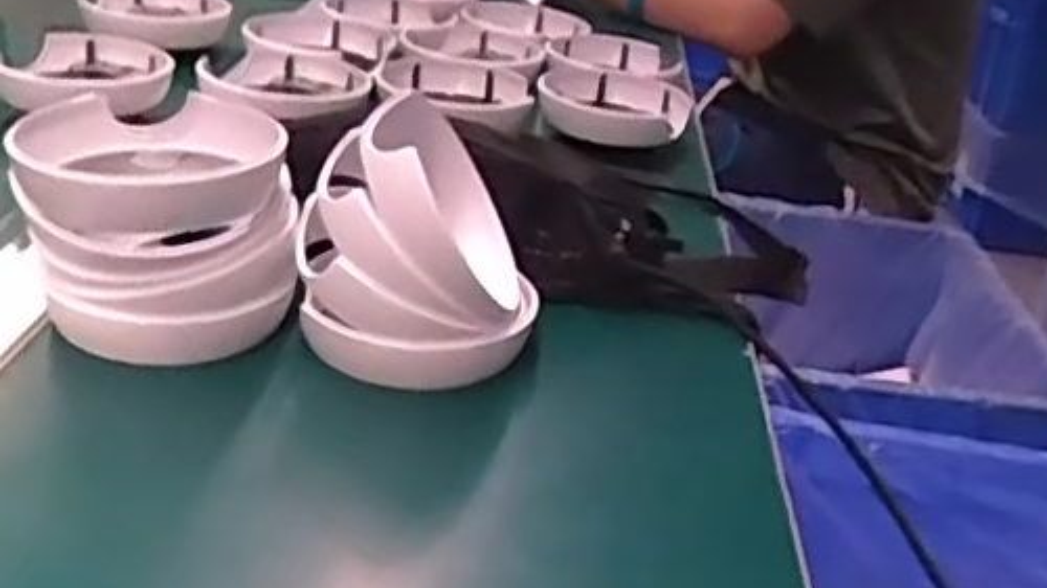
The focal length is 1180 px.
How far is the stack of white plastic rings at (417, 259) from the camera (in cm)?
56.0
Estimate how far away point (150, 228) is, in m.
0.52
